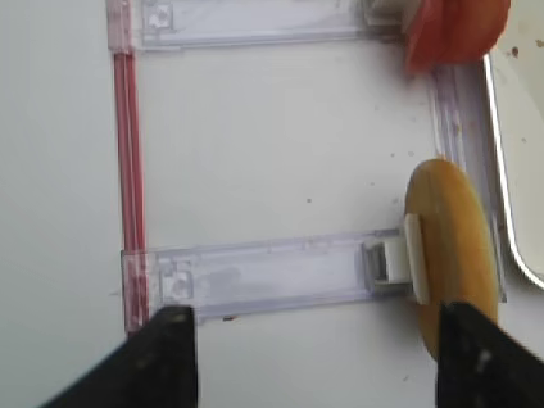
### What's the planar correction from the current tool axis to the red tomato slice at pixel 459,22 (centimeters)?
Right: 6.8 cm, up: 4.2 cm.

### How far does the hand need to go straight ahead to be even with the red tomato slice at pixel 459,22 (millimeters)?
199 mm.

